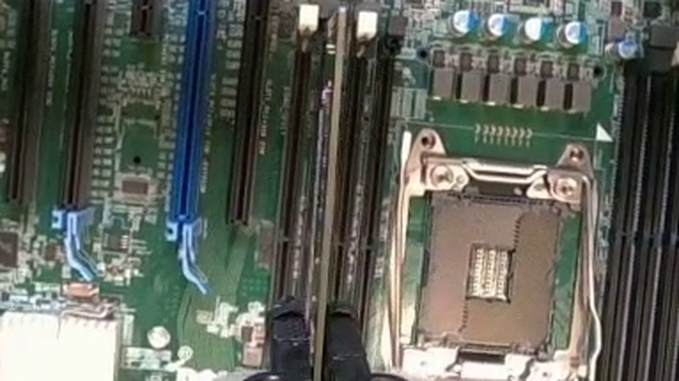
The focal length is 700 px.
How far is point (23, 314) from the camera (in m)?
0.257
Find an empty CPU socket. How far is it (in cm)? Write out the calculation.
Position in the image: (486, 257)
Endpoints: (481, 345), (498, 201)
Apparent size = √((498 - 481)² + (345 - 201)²) = 145 px
Actual size ≈ 5.4 cm
Distance = focal length × actual size / apparent size = 700 × 5.4 / 145 = 26.1 cm
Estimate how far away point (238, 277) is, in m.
0.261
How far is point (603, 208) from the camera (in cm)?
26.1
